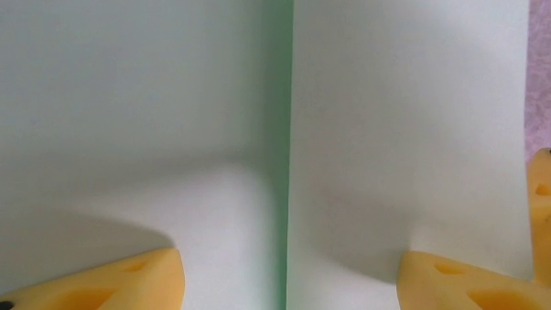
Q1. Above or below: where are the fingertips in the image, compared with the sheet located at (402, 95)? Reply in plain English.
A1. In the image, the fingertips are below the sheet located at (402, 95).

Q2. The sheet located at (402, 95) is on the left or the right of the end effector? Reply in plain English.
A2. To reach the sheet located at (402, 95), the hand has to go right.

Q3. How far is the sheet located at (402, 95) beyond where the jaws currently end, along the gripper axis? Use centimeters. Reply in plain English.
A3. The approach depth from the fingertips to the sheet located at (402, 95) is about 1.5 cm.

